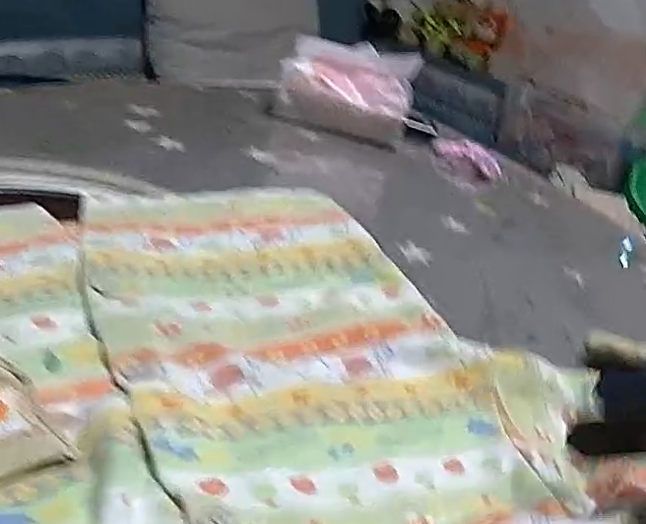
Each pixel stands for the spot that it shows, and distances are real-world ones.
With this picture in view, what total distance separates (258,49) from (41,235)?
73.17 inches

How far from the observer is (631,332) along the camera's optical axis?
47.8 centimetres

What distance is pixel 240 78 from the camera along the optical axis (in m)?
2.089

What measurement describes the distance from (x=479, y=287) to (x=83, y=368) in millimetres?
265

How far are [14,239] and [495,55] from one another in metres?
2.311

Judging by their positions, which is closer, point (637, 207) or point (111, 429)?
point (111, 429)

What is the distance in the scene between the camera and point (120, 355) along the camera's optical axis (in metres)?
0.285

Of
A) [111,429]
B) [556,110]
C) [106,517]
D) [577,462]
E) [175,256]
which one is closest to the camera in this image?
[106,517]

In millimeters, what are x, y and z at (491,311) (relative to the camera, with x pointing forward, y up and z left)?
(430, -26, -101)

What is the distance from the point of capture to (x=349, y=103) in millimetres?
669

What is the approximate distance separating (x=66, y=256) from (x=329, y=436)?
17.6 cm

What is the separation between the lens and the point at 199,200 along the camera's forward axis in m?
0.457

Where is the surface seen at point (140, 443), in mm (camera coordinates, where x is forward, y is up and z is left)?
(237, -61, 62)

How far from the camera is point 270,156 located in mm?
578

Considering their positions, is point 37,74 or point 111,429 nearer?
point 111,429

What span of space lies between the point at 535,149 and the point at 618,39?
488mm

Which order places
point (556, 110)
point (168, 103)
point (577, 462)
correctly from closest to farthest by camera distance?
1. point (577, 462)
2. point (168, 103)
3. point (556, 110)

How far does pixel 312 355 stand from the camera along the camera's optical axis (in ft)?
1.035

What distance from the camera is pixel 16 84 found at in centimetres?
175.8

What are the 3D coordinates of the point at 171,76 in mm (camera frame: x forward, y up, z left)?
(2030, 545, 408)

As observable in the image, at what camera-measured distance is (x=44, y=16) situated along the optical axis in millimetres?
1824

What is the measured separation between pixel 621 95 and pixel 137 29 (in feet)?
4.726

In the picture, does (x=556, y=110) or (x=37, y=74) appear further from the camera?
(x=556, y=110)
